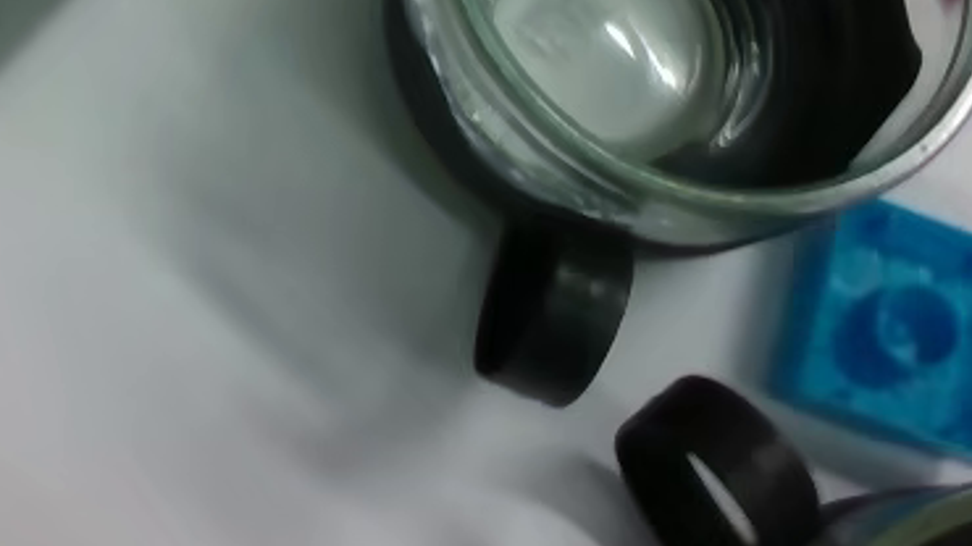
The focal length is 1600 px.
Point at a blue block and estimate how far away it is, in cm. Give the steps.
Position in the image: (912, 329)
Opposite edges: (881, 440), (932, 217)
Apparent span = √((932 − 881)² + (440 − 217)²) = 229 px
Real span ≈ 3.4 cm
Distance = focal length × real span ÷ apparent span = 1600 × 3.4 ÷ 229 = 23.8 cm
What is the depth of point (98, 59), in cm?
24.2
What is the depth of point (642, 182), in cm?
19.9
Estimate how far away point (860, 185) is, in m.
0.202
